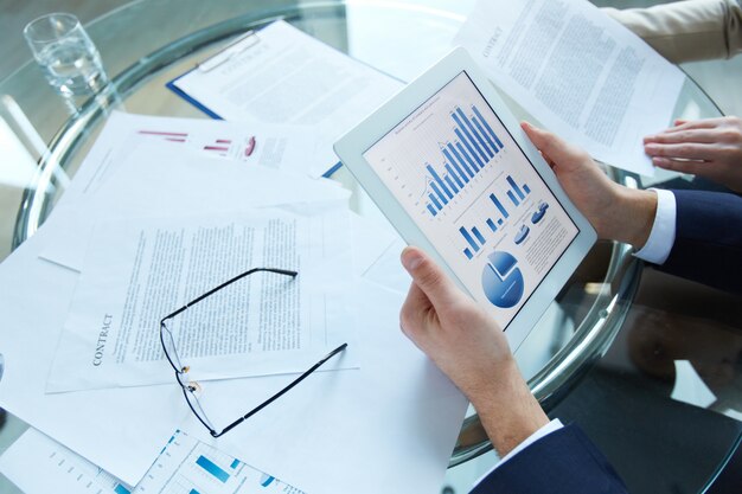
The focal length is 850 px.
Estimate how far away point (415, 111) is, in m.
0.74
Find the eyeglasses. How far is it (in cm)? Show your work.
Pixel: (184, 370)
Edge pixels: (177, 379), (345, 344)
Size in the image = √((345 − 177)² + (379 − 344)²) = 172 px
True size ≈ 14.9 cm
Distance = focal length × true size / size in the image = 850 × 14.9 / 172 = 73.6 cm
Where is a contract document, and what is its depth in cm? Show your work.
Pixel: (218, 321)
Edge pixels: (64, 326), (351, 271)
Size in the image = √((351 − 64)² + (326 − 271)²) = 292 px
True size ≈ 26.9 cm
Distance = focal length × true size / size in the image = 850 × 26.9 / 292 = 78.3 cm
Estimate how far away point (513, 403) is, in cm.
70.9
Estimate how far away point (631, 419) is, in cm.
77.2
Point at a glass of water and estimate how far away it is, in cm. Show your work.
Pixel: (65, 55)
Edge pixels: (38, 18), (95, 92)
Size in the image = √((95 − 38)² + (92 − 18)²) = 93 px
True size ≈ 11.1 cm
Distance = focal length × true size / size in the image = 850 × 11.1 / 93 = 101.5 cm
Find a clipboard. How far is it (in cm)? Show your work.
Pixel: (270, 47)
Edge pixels: (166, 83), (389, 95)
Size in the image = √((389 − 166)² + (95 − 83)²) = 223 px
True size ≈ 26.7 cm
Distance = focal length × true size / size in the image = 850 × 26.7 / 223 = 101.8 cm
